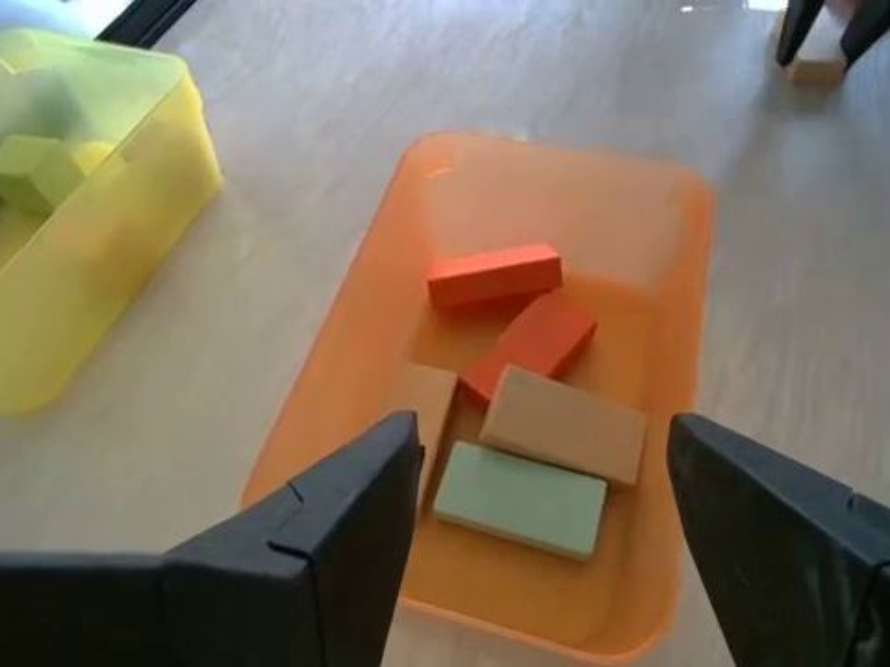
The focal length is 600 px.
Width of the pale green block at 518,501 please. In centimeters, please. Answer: 2.9 centimetres
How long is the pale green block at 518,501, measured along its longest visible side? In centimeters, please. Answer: 6.0 centimetres
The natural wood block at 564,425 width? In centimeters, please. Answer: 3.1 centimetres
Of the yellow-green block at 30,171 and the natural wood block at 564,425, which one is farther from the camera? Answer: the yellow-green block
